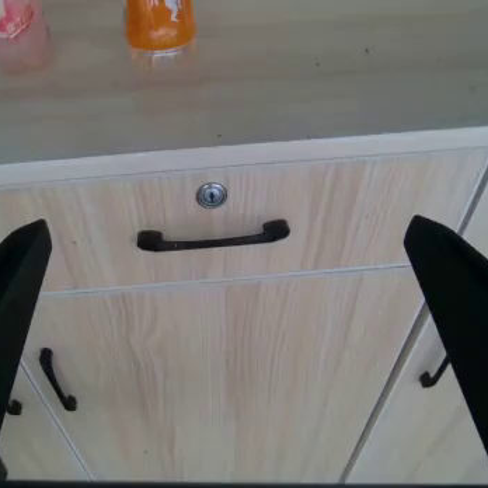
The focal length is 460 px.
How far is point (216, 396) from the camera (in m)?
0.593
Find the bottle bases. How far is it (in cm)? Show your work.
Location: (160, 23)
Edge pixels: (125, 28), (195, 28)
Apparent size = 195 − 125 = 70 px
Actual size ≈ 6.5 cm
Distance from the camera = focal length × actual size ÷ apparent size = 460 × 6.5 ÷ 70 = 42.7 cm
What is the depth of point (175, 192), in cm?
35.0
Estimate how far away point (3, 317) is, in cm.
9.2
